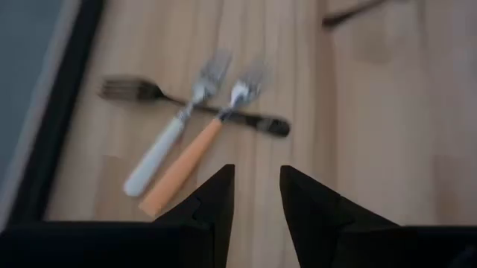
To line the gripper up with the thin utensil at (124, 88), it should move 0.129 meters to the left and 0.018 meters up.
Judging by eye, the thin utensil at (124, 88) is 0.246 meters from the camera.
